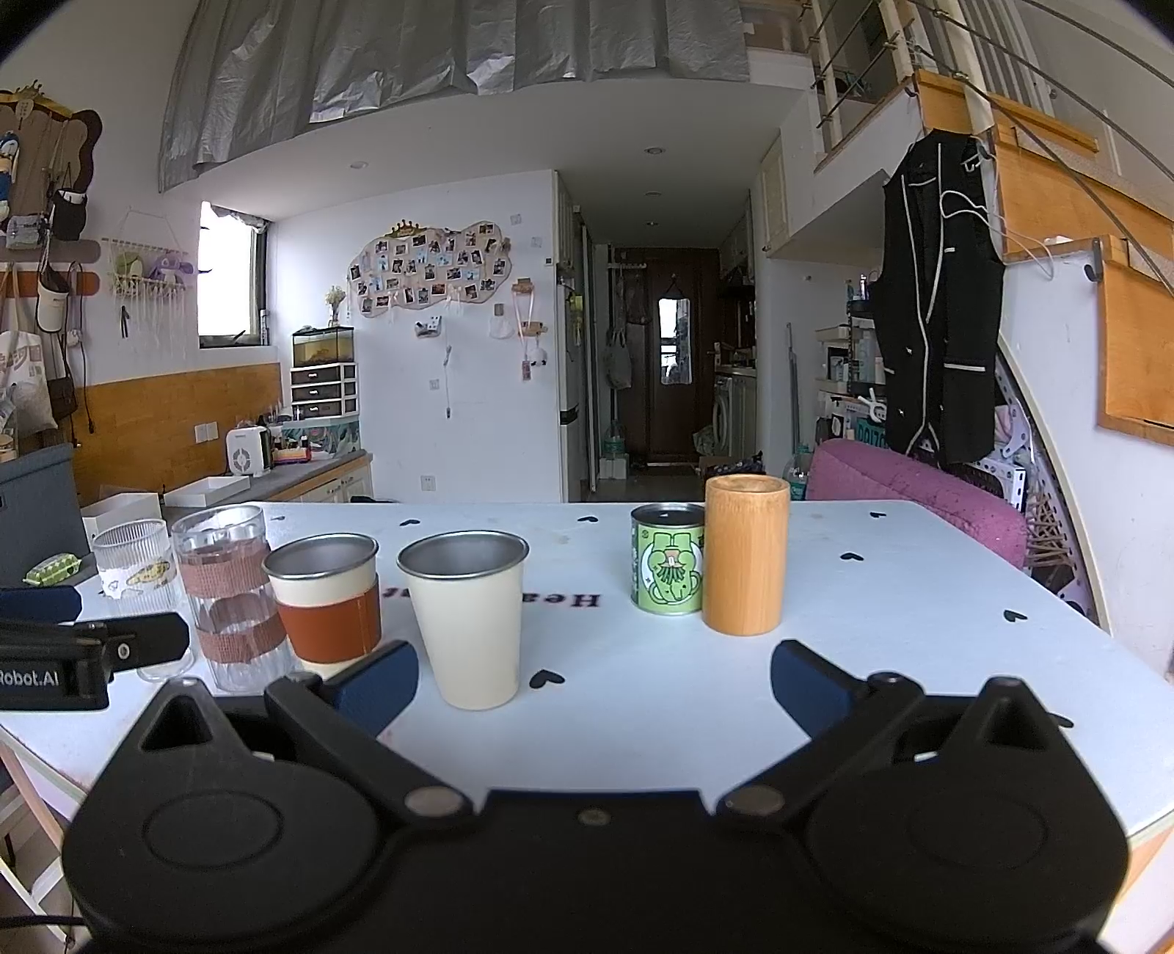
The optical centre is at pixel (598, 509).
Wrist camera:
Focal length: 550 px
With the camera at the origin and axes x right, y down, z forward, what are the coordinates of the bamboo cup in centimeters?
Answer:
[11.0, -0.1, 39.6]
